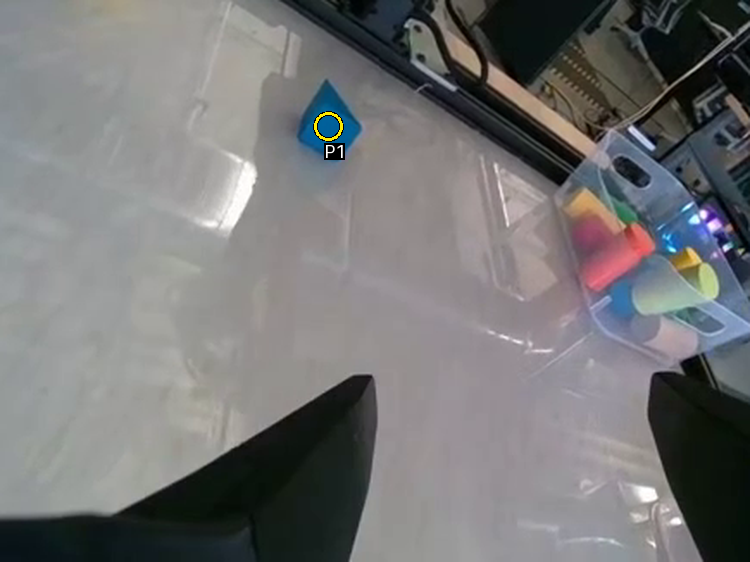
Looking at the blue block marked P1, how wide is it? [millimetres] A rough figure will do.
33 millimeters.

